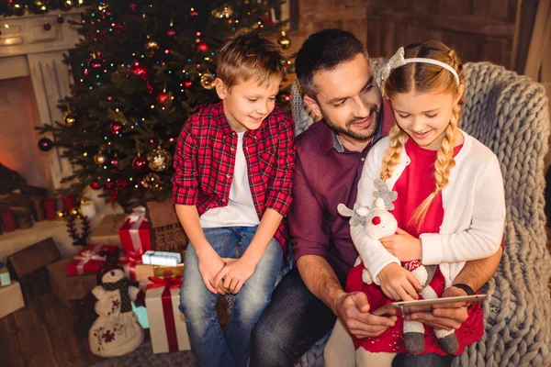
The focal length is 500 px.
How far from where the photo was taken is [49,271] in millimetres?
3371

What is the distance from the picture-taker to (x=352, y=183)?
1923mm

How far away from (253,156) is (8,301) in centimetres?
213

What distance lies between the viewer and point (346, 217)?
1926mm

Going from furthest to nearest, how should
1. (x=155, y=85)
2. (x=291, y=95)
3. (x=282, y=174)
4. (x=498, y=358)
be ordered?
(x=155, y=85)
(x=291, y=95)
(x=282, y=174)
(x=498, y=358)

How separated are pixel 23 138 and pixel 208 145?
232 cm

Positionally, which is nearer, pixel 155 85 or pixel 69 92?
pixel 155 85

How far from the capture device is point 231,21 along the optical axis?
9.52 ft

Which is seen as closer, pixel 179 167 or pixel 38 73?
pixel 179 167

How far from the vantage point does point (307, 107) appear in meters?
2.30

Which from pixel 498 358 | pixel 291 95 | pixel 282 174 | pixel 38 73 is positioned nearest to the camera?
pixel 498 358

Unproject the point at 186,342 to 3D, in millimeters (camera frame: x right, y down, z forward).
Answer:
(-482, 866, 2711)

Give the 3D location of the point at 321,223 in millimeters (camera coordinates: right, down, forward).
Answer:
(184, 159, 1982)

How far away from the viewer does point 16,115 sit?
364 cm

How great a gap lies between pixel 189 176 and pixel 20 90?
7.50 ft

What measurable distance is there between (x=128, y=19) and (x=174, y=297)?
156 cm

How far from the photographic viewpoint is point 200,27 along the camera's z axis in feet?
9.71

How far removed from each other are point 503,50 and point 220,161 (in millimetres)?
2457

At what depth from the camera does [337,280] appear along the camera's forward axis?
6.00 feet

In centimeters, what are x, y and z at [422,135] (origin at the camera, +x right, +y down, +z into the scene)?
(45, -15, 153)

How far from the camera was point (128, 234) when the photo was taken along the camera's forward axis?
308cm

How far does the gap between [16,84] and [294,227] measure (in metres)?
2.69

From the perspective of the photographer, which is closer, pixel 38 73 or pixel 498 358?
pixel 498 358
